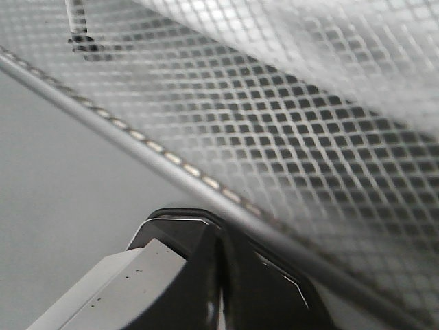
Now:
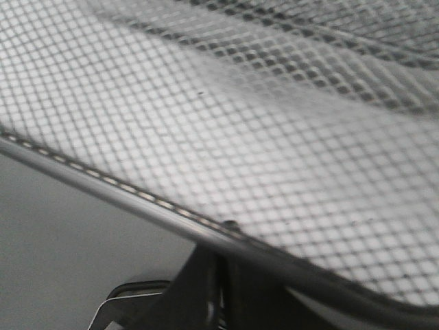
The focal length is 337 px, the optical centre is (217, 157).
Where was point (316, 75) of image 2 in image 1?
out of view
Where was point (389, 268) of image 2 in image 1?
out of view
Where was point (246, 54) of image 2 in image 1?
out of view
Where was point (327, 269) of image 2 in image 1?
out of view
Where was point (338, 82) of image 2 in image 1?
out of view
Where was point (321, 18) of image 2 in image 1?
out of view
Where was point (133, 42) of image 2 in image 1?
out of view
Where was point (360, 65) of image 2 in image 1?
out of view
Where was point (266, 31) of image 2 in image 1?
out of view
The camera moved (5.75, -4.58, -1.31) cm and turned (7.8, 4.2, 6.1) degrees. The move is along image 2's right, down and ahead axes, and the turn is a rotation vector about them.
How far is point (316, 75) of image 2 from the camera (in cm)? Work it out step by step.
Match in image 1: out of view, so can't triangulate
Depth ≈ 17.9 cm
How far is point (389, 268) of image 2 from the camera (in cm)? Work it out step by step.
Match in image 1: out of view, so can't triangulate
Depth ≈ 14.7 cm
